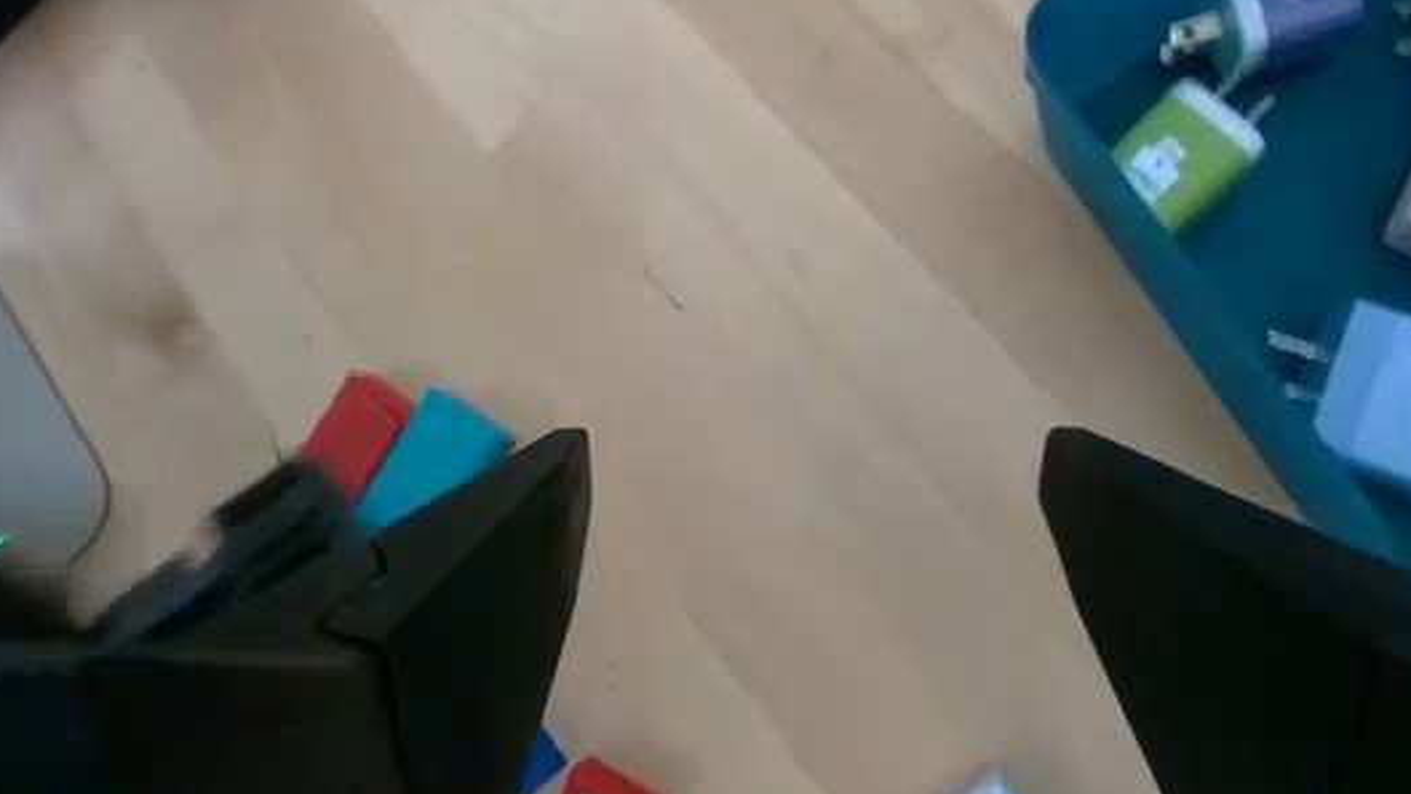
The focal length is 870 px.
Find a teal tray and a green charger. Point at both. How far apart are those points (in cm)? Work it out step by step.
Teal tray: at (1281, 257), depth ≈ 27.0 cm
Green charger: at (1193, 145), depth ≈ 25.1 cm
Offset in the image plane ≈ 4.9 cm
Depth offset = 27.0 - 25.1 = 1.9 cm
Total distance = √(offset in the image plane² + depth offset²) = √(4.9² + 1.9²) = 5.3 cm
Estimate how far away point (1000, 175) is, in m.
0.299
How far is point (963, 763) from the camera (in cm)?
26.7
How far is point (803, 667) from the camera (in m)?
0.284
